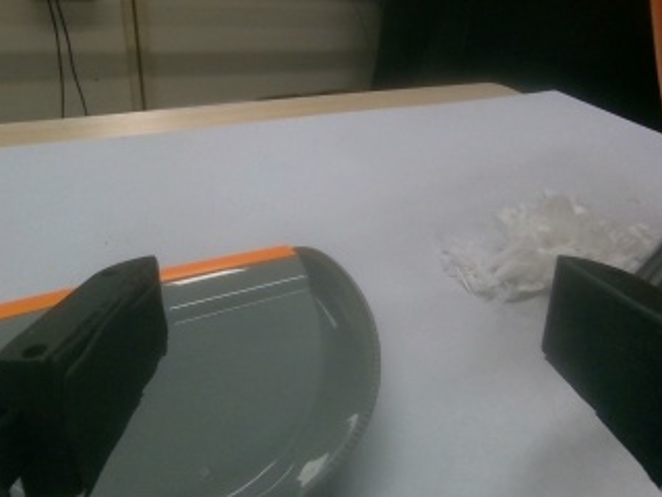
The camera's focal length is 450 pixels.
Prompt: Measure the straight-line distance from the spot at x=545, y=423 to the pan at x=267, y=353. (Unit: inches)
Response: 5.0 in

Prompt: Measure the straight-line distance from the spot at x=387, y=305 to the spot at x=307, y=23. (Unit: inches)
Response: 61.2 in

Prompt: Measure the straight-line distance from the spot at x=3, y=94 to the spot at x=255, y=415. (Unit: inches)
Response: 52.9 in

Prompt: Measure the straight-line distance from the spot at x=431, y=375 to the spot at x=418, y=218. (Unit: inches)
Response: 5.5 in

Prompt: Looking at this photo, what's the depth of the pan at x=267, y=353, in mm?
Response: 208 mm

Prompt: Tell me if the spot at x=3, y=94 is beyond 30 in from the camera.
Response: yes

